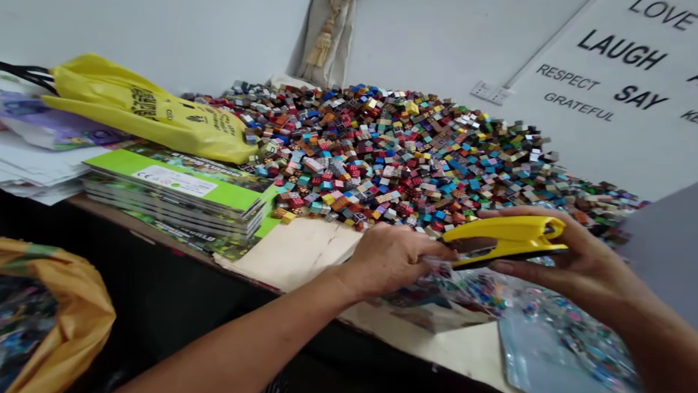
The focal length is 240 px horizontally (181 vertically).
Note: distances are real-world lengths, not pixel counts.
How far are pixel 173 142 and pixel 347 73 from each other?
3.514 feet

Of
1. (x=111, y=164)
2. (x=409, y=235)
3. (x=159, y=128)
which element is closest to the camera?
(x=409, y=235)

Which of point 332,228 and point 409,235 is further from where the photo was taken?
point 332,228

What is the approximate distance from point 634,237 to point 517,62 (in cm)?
98.7

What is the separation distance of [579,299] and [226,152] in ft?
1.833

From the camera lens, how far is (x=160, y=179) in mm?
372

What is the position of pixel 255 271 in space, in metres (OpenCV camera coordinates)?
(-0.138, 0.144, 0.372)

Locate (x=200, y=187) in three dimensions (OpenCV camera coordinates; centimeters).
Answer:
(-24.4, -2.1, 38.9)

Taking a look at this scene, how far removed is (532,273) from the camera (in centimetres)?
21.4

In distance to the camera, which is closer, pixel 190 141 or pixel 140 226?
pixel 140 226

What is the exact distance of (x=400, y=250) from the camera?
254 mm

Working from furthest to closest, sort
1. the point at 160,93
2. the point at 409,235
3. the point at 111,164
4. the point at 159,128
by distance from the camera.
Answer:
the point at 160,93
the point at 159,128
the point at 111,164
the point at 409,235

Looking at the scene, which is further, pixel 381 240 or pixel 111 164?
pixel 111 164

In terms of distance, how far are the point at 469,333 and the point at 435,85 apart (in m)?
1.266

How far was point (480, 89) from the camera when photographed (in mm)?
1086

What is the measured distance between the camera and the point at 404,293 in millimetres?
355

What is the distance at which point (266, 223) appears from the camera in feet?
1.480

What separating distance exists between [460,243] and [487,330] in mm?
305

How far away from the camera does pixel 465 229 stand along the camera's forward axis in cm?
26.8

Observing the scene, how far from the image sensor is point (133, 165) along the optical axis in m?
0.372

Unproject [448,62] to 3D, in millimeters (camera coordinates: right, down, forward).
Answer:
(474, -841, 1034)

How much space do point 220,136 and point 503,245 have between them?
51.2cm

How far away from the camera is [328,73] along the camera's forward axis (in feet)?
3.769
